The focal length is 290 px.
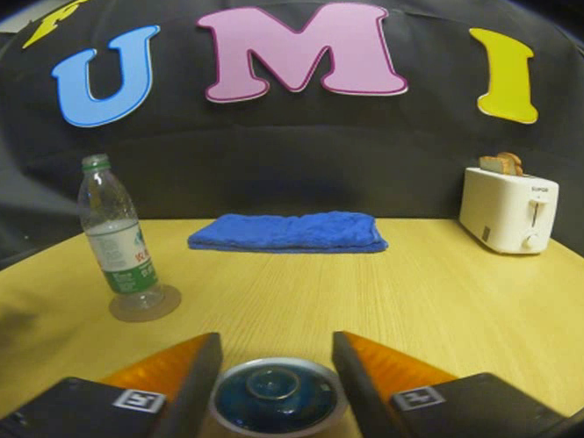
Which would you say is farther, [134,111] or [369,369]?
[134,111]

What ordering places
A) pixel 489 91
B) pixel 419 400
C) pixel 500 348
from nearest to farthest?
pixel 419 400 → pixel 500 348 → pixel 489 91

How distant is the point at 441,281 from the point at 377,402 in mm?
336

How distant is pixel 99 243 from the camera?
263 mm

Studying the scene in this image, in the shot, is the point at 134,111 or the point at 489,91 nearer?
the point at 489,91

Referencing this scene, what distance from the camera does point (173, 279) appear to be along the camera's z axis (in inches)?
15.86

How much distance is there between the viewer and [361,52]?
46.5 centimetres

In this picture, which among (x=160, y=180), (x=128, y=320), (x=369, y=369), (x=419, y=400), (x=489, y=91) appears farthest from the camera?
(x=160, y=180)

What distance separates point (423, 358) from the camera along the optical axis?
213 millimetres

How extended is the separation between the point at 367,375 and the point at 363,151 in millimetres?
543

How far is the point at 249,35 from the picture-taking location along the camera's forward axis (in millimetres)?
471

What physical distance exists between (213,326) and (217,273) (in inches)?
5.87

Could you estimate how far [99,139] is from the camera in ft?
1.912

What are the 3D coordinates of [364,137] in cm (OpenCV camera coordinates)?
(15.2, -19.5, 55.5)

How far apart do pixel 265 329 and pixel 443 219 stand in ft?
1.819

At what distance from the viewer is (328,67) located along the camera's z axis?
1.603 ft

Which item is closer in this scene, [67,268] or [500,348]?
[500,348]

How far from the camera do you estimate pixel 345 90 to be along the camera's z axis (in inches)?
19.90

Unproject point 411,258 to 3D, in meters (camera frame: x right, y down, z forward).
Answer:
(0.204, 0.073, 0.443)

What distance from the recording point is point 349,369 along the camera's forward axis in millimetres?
109

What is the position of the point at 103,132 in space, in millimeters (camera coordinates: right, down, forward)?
(-480, -266, 574)

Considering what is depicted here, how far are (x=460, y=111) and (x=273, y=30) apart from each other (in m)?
0.436

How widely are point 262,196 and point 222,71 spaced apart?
335mm
